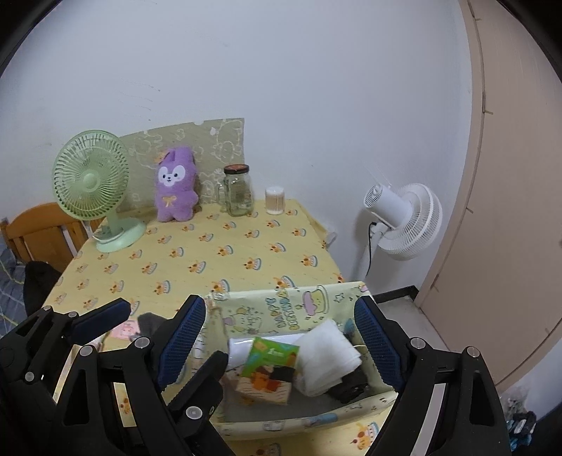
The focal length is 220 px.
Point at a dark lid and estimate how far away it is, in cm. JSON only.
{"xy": [236, 169], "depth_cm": 54.8}
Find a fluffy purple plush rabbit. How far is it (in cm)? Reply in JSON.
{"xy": [175, 190], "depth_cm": 54.9}
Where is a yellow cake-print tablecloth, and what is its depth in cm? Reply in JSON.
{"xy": [211, 260], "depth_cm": 44.3}
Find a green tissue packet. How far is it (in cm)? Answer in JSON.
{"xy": [272, 356], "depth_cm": 20.7}
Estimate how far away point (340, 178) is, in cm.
73.4
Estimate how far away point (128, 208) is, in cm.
63.6
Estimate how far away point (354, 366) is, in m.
0.184
